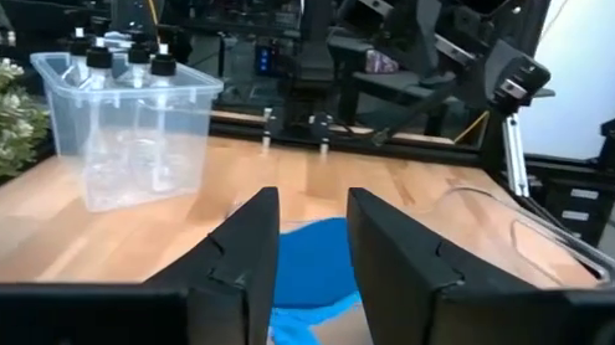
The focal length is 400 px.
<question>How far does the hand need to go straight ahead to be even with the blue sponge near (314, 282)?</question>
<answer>Roughly 85 mm.</answer>
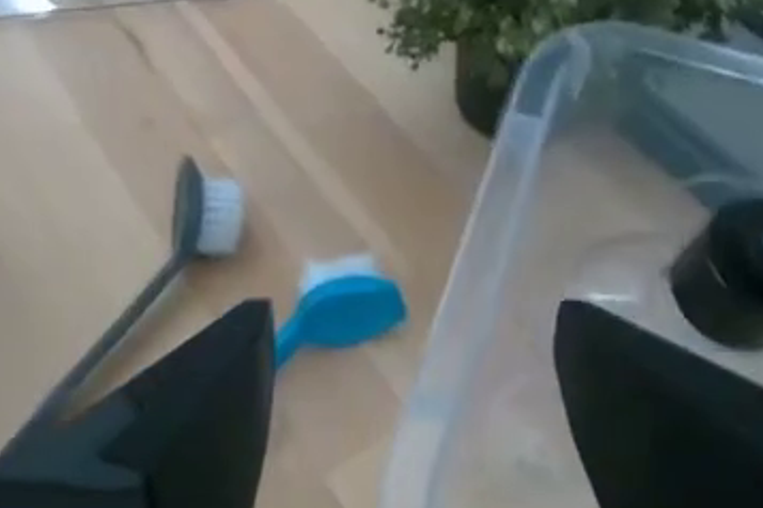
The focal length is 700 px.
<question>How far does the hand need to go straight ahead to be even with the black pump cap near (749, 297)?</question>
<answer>Roughly 40 mm.</answer>
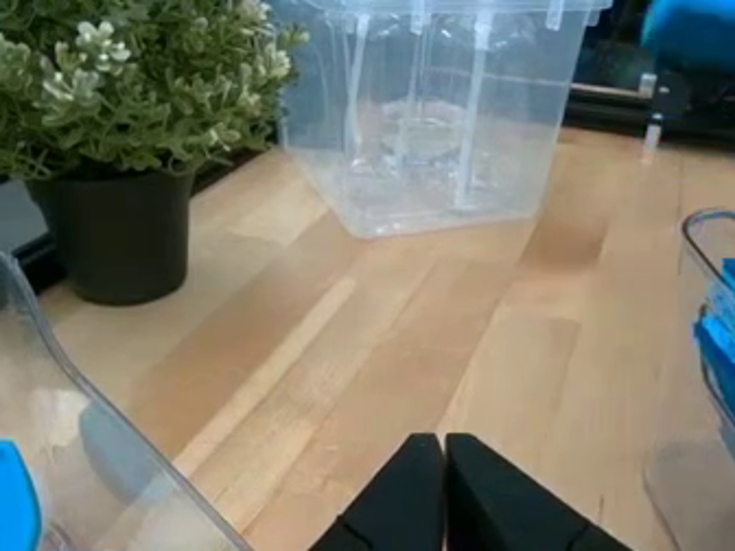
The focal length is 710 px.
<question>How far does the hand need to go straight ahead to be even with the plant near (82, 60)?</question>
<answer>Roughly 196 mm.</answer>
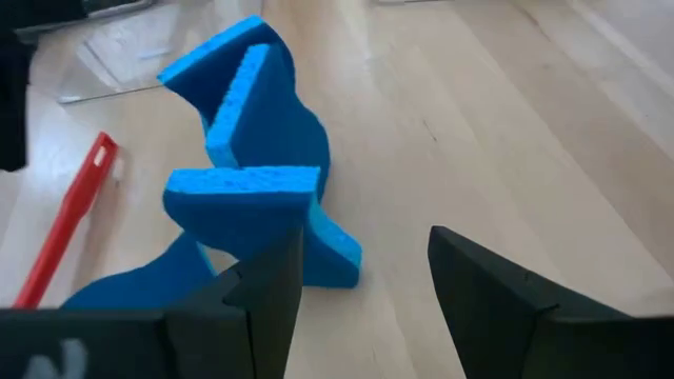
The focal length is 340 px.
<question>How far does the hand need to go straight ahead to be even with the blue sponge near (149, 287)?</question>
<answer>Roughly 93 mm.</answer>
